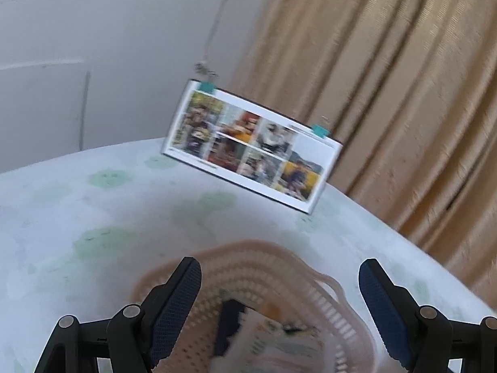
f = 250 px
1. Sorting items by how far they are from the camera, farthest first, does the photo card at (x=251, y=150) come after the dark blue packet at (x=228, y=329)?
no
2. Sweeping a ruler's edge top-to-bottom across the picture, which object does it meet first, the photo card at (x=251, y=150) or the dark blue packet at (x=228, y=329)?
the photo card
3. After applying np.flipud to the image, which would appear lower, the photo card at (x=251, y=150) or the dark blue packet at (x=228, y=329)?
the photo card
